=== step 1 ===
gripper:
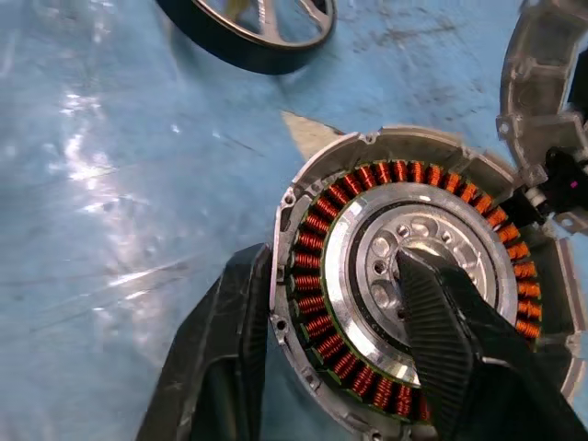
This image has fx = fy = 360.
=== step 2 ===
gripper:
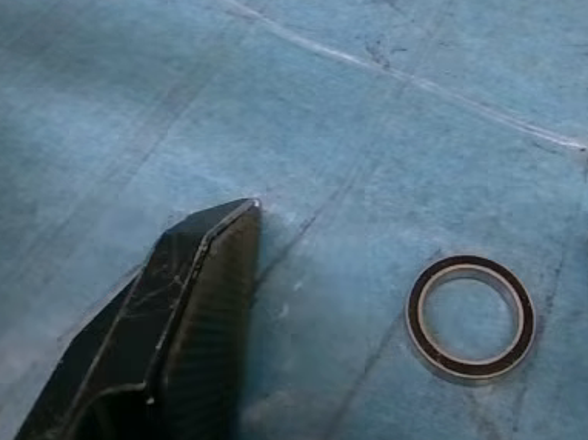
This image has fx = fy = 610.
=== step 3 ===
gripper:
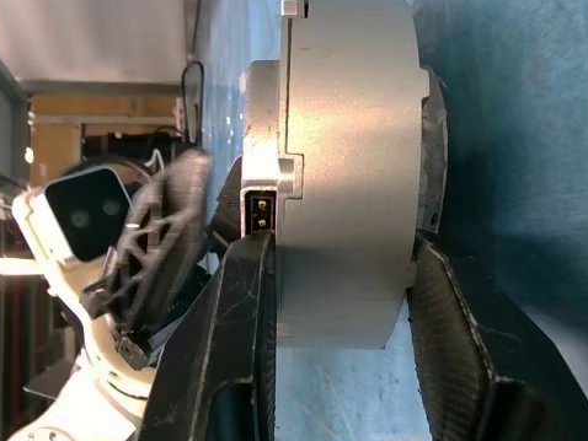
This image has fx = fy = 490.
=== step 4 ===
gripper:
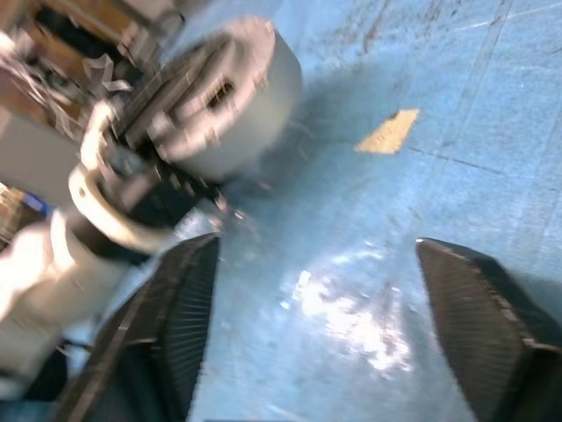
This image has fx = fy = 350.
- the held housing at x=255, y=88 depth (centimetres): 15
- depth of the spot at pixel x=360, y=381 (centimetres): 13
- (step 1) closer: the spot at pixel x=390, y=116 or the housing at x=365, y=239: housing at x=365, y=239
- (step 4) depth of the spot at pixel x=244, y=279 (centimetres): 21
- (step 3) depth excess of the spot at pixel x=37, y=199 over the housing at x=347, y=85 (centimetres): 13
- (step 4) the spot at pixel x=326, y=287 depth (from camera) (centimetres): 16
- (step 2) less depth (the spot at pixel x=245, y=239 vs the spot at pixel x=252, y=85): spot at pixel x=245, y=239
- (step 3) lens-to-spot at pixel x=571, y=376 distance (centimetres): 6
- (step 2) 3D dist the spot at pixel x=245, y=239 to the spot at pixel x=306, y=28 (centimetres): 6
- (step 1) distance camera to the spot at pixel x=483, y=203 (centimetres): 11
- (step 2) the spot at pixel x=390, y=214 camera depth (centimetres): 11
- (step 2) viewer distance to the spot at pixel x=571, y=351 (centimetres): 9
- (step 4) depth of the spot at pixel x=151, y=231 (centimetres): 20
